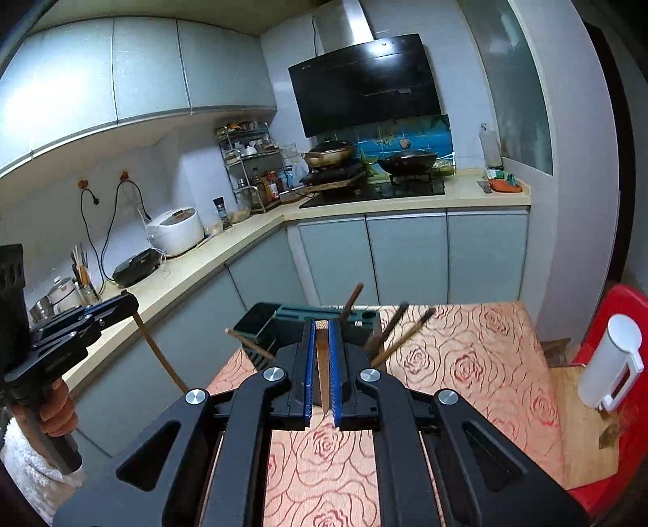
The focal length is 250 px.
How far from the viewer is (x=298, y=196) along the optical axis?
1533 mm

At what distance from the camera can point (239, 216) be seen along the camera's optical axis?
1.384m

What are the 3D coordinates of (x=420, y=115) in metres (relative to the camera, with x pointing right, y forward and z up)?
(0.542, 1.120, 0.830)

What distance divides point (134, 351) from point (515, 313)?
103.4 centimetres

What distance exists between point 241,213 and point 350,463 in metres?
1.369

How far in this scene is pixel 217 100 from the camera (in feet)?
3.483

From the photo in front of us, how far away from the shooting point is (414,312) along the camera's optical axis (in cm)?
52.8

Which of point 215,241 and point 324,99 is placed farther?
point 324,99

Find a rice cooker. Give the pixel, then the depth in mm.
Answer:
[176,231], 1031 mm

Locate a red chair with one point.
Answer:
(624, 300)

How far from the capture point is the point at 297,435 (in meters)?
0.329

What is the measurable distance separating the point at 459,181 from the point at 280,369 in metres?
1.375

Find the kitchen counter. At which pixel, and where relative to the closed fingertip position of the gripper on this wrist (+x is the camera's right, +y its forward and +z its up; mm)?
(259, 221), offset (-326, 1136, 270)

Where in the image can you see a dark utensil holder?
(259,324)

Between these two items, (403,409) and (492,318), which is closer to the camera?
(403,409)

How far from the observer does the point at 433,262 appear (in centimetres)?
106.2

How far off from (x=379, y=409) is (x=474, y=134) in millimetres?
1594

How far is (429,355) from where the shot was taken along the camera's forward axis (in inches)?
16.18

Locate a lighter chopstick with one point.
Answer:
(322, 365)

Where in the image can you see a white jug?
(616,361)

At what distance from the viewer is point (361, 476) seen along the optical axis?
0.245m

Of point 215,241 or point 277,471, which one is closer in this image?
point 277,471

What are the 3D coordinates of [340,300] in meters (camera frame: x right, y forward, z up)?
(0.107, 1.417, -0.196)
